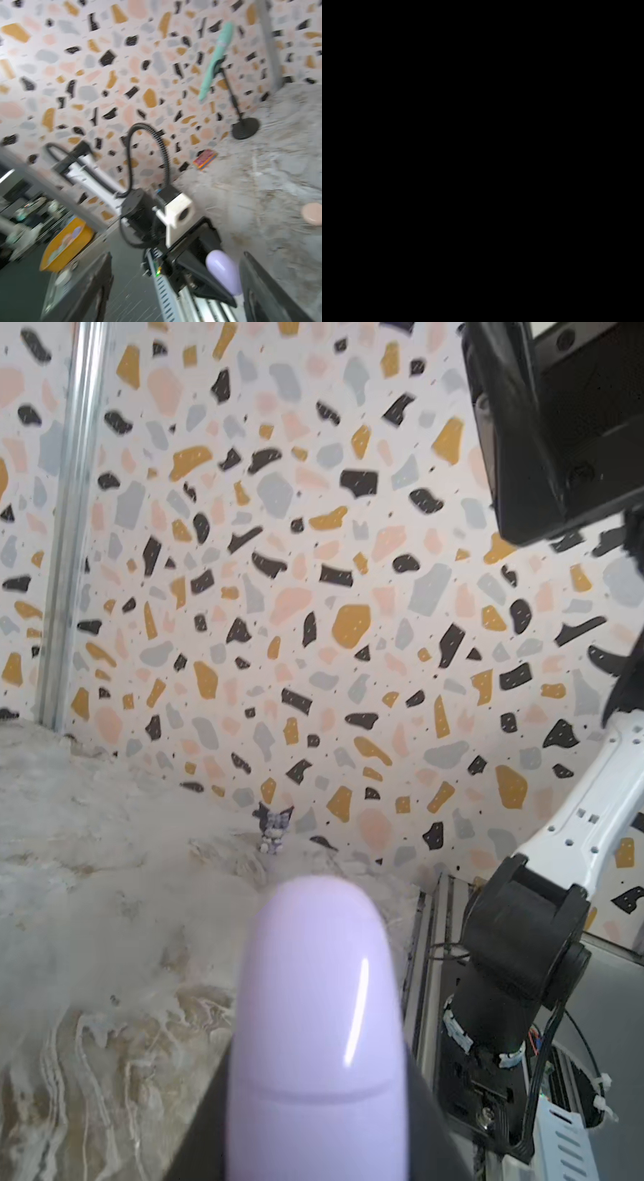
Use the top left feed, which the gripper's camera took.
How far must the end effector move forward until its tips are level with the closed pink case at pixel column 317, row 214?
I'd say 23.2 cm.
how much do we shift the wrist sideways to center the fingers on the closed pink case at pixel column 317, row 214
Best guess: 30.8 cm right.
